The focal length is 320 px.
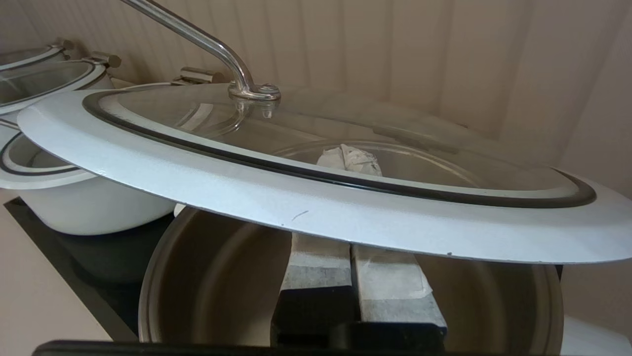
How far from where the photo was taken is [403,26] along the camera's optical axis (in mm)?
410

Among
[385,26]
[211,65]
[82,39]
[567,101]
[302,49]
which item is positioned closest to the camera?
[567,101]

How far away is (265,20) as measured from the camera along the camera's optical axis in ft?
1.769

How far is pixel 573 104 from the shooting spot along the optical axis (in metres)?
0.339

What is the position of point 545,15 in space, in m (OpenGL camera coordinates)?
(0.231, 0.168, -0.311)

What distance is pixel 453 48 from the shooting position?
15.40 inches

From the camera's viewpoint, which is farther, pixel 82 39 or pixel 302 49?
pixel 82 39

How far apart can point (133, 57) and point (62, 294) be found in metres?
0.738

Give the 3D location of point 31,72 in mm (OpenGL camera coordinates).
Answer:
(-816, 310, -879)

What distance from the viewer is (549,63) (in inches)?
13.12

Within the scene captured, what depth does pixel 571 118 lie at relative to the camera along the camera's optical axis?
1.143ft

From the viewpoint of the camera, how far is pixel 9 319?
369 mm

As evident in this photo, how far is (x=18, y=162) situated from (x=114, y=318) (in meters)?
0.274

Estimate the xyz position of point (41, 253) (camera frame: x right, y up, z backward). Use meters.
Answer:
(-0.404, -0.106, -0.452)

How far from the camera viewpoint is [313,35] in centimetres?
50.6

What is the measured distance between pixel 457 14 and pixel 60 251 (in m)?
0.617

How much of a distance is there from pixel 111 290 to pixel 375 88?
1.502ft

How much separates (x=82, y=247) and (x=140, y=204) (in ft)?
0.355

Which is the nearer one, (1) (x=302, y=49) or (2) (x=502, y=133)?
(2) (x=502, y=133)

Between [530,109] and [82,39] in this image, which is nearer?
[530,109]

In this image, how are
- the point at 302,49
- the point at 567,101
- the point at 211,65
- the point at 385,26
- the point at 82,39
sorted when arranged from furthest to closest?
the point at 82,39
the point at 211,65
the point at 302,49
the point at 385,26
the point at 567,101

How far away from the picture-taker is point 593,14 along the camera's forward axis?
0.945 feet

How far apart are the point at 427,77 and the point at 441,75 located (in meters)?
0.020
